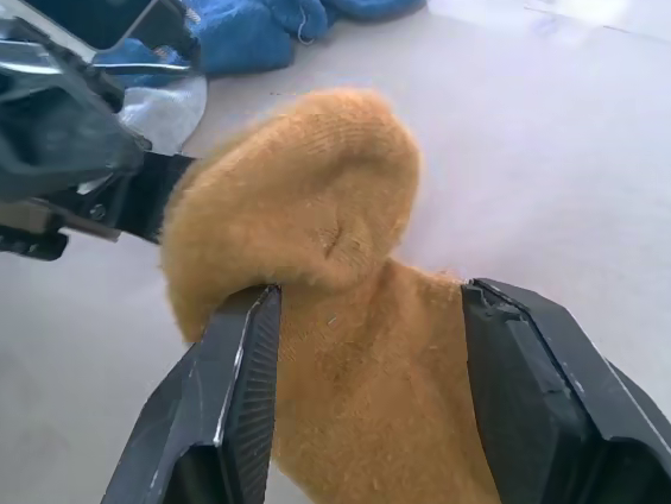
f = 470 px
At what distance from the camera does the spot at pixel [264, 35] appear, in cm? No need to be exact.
About 27 centimeters.
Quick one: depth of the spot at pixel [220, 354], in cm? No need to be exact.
It's roughly 7 centimeters from the lens.
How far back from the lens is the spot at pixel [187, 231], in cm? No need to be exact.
I'd estimate 9 centimeters.
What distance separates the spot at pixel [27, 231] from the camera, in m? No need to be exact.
Somewhere near 0.13 meters.
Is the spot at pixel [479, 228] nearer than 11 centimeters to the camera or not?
No.
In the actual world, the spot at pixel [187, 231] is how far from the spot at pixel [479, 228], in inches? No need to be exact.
Around 5 inches.
